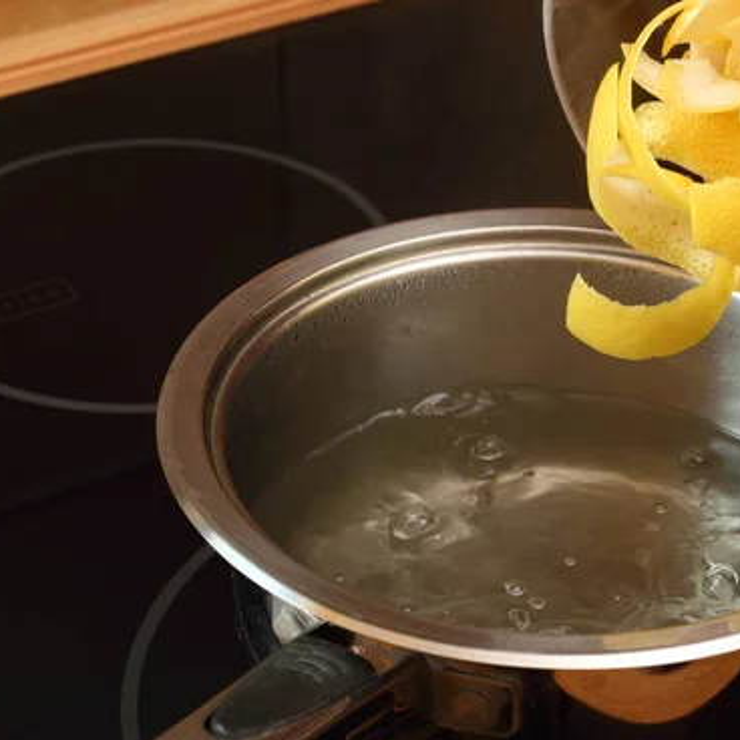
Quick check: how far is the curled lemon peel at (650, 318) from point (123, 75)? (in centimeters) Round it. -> 30 centimeters
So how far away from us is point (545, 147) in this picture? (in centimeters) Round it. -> Around 85 centimeters.
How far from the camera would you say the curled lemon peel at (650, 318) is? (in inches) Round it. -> Looks like 25 inches.
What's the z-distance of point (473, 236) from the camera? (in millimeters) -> That's 700 millimeters.
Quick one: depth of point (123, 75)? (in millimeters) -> Estimated at 864 millimeters.
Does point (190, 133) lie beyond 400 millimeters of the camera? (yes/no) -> Yes
